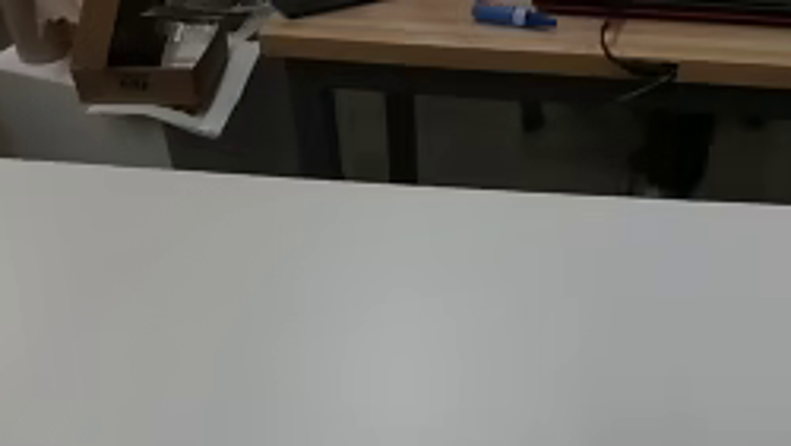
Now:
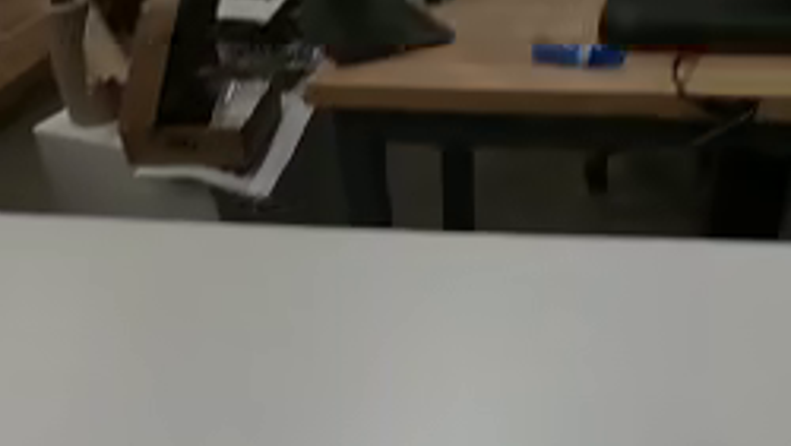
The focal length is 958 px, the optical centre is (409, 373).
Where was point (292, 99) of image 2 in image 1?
[238, 40]
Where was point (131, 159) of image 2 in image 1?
[83, 97]
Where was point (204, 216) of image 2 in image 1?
[160, 159]
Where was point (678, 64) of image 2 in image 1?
[605, 29]
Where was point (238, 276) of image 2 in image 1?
[216, 222]
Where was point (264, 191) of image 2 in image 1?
[216, 128]
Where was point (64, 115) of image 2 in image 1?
[12, 52]
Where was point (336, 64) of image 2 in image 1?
[287, 17]
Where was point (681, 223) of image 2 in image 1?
[610, 168]
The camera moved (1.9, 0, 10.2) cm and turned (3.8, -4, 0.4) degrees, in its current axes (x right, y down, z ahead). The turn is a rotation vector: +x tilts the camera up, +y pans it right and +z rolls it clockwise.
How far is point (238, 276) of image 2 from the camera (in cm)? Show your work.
In image 1: (216, 222)
Lens distortion: small
Without the rotation = (216, 222) rotated by (-3.8, 4, -0.4) degrees = (285, 289)
Disparity in x = 285 - 238 = 47 px
Pixels from centre = 285 - 409 = -124 px
Depth = (focal length * move right - pixels from centre * move ahead) / disparity = (958 * 1.9 - (-124) * 10.2) / 47 = (1820.2 - (-1264.8)) / 47 = 3085 / 47 = 65.6 cm
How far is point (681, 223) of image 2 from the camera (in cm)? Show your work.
In image 1: (610, 168)
Lens distortion: small
Without the rotation = (610, 168) rotated by (-3.8, 4, -0.4) degrees = (677, 229)
Disparity in y = 229 - 223 = 6 px, too small to triangulate
Estimated depth ≈ 220.7 cm
